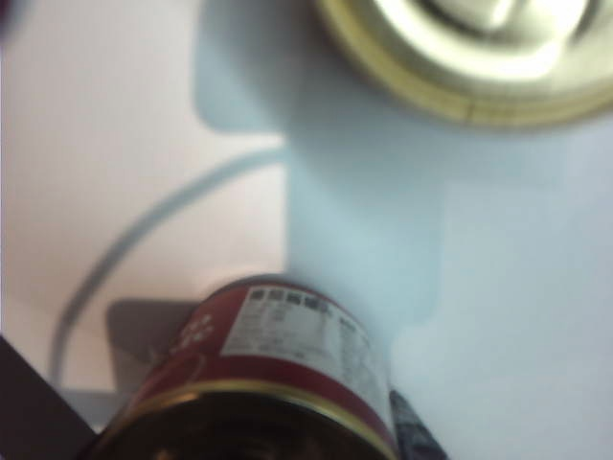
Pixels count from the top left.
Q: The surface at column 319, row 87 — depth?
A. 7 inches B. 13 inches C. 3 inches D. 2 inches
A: C
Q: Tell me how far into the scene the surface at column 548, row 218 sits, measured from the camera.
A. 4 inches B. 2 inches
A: A
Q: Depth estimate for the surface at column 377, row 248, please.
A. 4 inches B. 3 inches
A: A
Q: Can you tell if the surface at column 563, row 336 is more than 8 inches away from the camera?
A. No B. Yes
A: A
